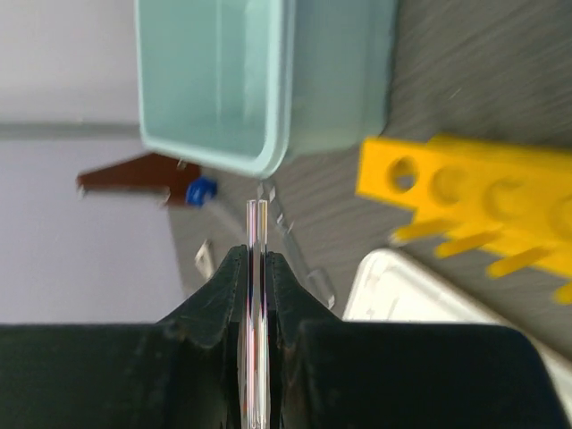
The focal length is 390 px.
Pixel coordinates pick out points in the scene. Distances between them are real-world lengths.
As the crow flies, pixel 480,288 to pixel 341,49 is 212mm.
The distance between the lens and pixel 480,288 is 309mm.
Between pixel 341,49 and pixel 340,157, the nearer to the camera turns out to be pixel 341,49.
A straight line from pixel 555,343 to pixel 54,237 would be 828mm long.
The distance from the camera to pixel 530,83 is 266mm.
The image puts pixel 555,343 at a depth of 272mm.
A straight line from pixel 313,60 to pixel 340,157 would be 158mm long.
